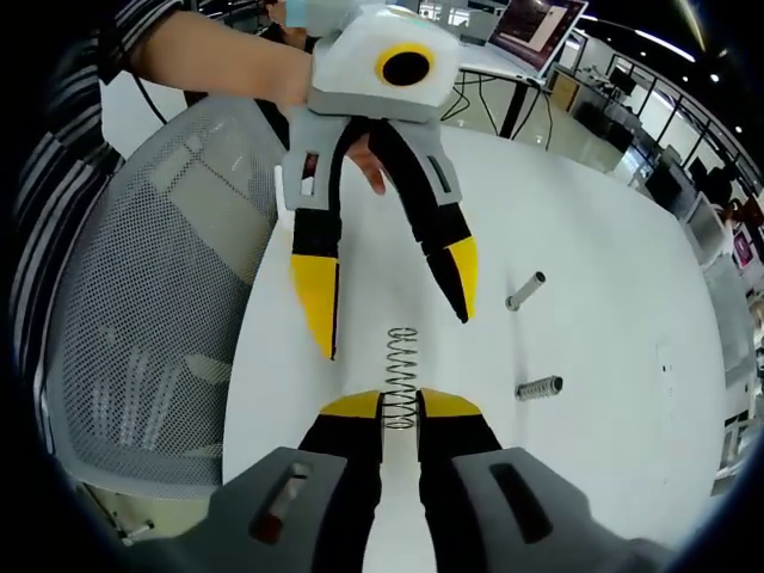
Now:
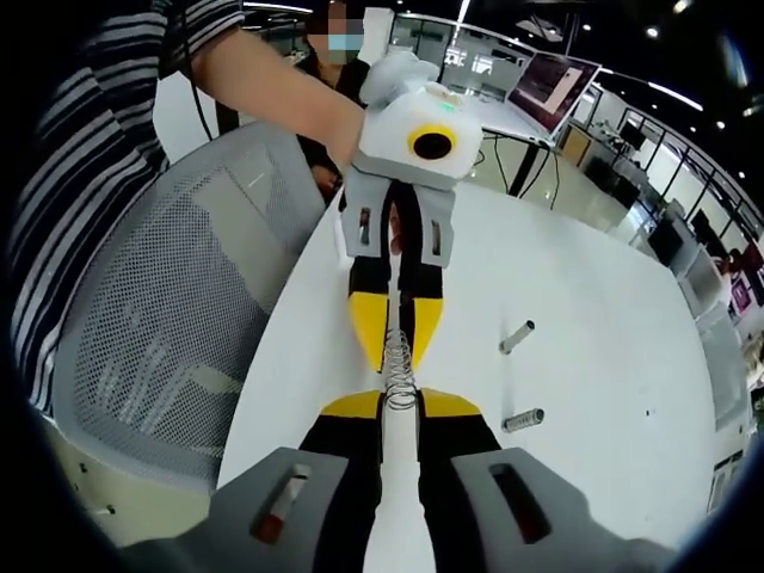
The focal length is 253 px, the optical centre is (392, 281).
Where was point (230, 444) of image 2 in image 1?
[230, 443]
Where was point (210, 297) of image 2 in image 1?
[185, 290]
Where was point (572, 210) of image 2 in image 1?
[567, 152]
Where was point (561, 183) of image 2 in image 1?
[554, 124]
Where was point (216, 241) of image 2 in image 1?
[187, 229]
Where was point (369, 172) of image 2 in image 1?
[328, 113]
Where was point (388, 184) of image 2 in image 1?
[346, 122]
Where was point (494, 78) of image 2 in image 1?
[473, 29]
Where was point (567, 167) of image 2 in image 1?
[557, 111]
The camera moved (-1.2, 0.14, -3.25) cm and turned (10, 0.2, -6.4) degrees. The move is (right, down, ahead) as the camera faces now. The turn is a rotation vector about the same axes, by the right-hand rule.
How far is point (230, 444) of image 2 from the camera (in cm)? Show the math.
Same point in image 1: (230, 443)
Lens distortion: too large to triangulate
Estimated depth ≈ 16.4 cm
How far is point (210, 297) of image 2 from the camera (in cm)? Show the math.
Same point in image 1: (185, 290)
Lens distortion: too large to triangulate
Estimated depth ≈ 20.8 cm
